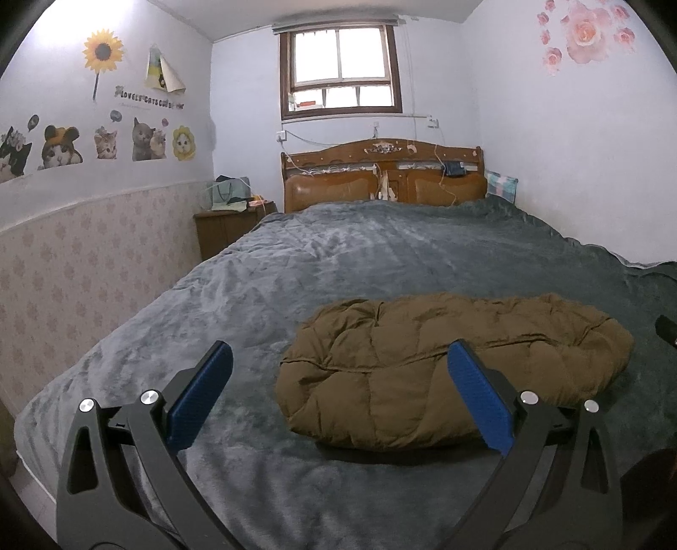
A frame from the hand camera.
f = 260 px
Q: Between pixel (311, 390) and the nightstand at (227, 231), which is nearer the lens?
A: Pixel (311, 390).
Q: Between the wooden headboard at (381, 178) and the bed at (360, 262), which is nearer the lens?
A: The bed.
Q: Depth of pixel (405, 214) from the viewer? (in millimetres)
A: Roughly 1664 mm.
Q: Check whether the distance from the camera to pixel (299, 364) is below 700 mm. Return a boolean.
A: True
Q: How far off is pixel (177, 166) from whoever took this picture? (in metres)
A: Roughly 1.659 m.
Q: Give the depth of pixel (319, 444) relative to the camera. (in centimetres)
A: Roughly 26.0 cm.
